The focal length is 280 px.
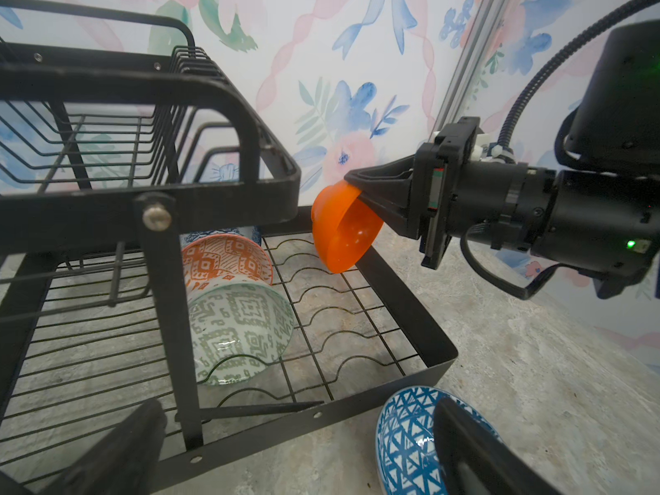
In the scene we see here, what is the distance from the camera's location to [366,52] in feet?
1.672

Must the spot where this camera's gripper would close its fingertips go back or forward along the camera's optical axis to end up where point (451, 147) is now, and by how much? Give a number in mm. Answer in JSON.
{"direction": "forward", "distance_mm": 104}

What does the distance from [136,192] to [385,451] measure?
0.840ft

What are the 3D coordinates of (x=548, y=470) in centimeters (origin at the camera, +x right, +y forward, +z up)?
(21.8, 30.0, -20.9)

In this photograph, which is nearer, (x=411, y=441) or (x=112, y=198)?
(x=112, y=198)

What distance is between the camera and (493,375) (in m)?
0.372

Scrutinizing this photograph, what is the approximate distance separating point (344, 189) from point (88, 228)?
0.223 metres

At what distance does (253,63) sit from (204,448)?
46.1cm

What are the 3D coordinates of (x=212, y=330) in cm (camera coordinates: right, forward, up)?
(-12.9, 28.8, -8.5)

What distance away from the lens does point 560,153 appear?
0.196 metres

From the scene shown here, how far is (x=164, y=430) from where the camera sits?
0.283 feet

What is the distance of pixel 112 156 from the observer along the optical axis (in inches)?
14.77

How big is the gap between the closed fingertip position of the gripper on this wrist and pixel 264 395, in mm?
222

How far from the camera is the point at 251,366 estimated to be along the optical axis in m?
0.287

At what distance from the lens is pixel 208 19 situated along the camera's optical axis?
1.184 feet

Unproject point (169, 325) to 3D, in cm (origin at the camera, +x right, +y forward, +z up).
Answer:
(-7.1, 11.4, -3.2)

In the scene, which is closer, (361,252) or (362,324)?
(361,252)

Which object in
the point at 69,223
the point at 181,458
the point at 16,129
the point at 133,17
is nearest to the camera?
the point at 69,223

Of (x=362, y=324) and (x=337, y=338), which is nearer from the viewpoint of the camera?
(x=337, y=338)

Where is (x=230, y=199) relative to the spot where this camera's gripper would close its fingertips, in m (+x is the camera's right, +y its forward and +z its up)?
(-0.025, 0.006, 0.070)

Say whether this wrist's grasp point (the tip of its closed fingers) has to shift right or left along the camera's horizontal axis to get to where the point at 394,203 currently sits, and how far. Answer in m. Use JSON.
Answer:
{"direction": "right", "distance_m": 0.064}

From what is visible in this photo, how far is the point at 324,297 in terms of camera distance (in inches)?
15.89

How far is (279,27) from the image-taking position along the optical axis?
41.2cm

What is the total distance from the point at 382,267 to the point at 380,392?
155 millimetres

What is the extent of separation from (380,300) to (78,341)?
385mm

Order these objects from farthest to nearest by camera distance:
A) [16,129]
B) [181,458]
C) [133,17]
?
[16,129], [133,17], [181,458]

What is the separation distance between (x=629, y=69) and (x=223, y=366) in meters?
0.351
